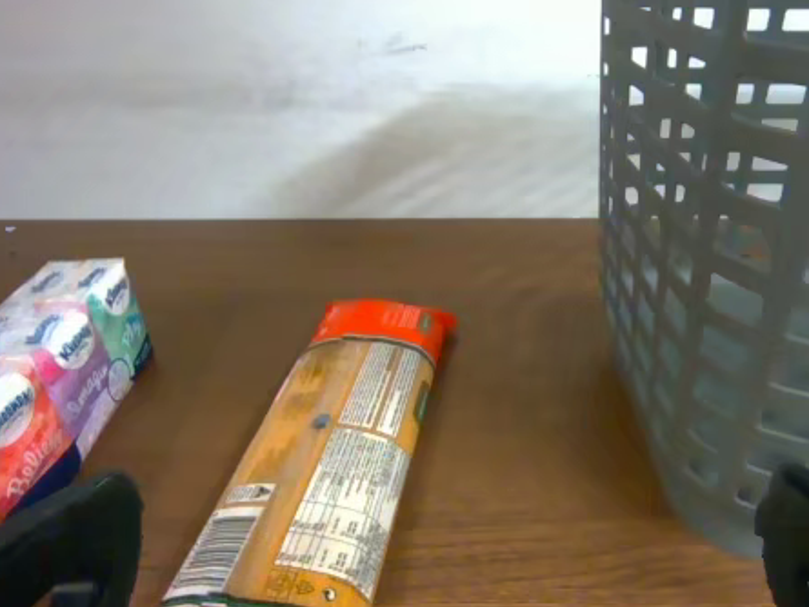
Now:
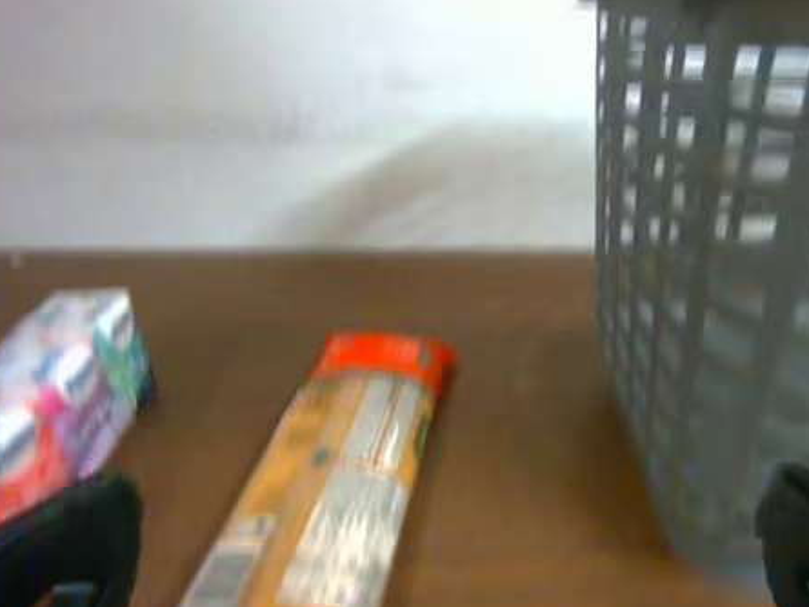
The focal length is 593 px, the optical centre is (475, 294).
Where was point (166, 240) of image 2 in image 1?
[162, 210]
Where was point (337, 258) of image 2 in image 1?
[335, 228]
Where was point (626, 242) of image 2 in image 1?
[630, 204]
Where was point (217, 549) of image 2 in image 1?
[216, 516]
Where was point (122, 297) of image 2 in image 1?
[117, 264]
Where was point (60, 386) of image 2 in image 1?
[56, 351]
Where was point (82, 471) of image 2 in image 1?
[80, 436]
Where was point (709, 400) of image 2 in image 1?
[715, 362]
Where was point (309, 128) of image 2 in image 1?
[306, 93]
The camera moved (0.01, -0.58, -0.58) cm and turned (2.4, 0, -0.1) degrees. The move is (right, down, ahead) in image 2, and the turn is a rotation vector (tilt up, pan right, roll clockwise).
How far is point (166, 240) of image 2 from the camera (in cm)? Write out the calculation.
In image 1: (162, 210)
Lens distortion: small
With the camera's turn undone = (162, 210) rotated by (-2.4, 0, 0.1) degrees = (164, 235)
Parallax in y = 235 - 240 = -5 px, too small to triangulate
Estimated depth ≈ 63.2 cm
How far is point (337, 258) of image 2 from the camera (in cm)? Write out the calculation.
In image 1: (335, 228)
Lens distortion: small
With the camera's turn undone = (335, 228) rotated by (-2.4, 0, 0.1) degrees = (336, 253)
Parallax in y = 253 - 258 = -5 px, too small to triangulate
Estimated depth ≈ 61.4 cm
